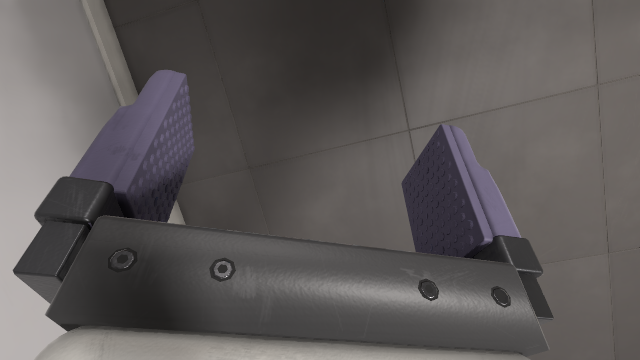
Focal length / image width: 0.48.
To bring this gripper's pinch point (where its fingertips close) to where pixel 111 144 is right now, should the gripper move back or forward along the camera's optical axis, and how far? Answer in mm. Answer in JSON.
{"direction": "back", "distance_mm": 49}

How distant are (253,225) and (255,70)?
0.586 metres

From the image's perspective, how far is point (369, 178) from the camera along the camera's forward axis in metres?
1.166

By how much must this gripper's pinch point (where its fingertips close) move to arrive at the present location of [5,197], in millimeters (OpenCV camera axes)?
(-685, 56, 562)

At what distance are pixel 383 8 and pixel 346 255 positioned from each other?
113.4 centimetres

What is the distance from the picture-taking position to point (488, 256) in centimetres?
9.2

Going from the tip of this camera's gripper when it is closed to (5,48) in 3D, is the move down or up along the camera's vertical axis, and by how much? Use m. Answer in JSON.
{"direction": "up", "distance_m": 0.299}

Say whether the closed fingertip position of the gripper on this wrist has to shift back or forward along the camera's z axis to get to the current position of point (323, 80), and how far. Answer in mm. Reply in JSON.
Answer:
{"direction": "forward", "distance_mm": 968}

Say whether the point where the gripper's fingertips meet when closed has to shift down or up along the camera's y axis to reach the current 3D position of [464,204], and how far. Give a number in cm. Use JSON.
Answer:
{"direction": "down", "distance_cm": 2.6}

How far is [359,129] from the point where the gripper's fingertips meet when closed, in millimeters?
1019

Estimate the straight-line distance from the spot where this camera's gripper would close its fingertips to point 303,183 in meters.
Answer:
1.067

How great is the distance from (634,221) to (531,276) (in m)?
1.465

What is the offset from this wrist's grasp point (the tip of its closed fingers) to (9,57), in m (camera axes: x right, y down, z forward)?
(-0.749, -0.279, 0.636)

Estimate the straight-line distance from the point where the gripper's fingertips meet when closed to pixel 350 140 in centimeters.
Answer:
102.2

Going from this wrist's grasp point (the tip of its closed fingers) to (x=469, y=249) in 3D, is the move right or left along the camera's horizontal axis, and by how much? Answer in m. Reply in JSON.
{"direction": "right", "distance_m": 0.049}

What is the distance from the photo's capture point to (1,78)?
0.738m

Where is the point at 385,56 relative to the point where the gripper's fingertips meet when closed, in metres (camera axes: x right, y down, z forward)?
(0.223, -0.397, 0.930)

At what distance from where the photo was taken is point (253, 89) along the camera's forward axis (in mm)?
1130

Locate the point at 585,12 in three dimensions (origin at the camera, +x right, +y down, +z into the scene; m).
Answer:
(0.818, -0.516, 0.973)

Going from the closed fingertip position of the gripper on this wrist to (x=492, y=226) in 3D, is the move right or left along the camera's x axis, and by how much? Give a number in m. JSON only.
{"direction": "right", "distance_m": 0.054}
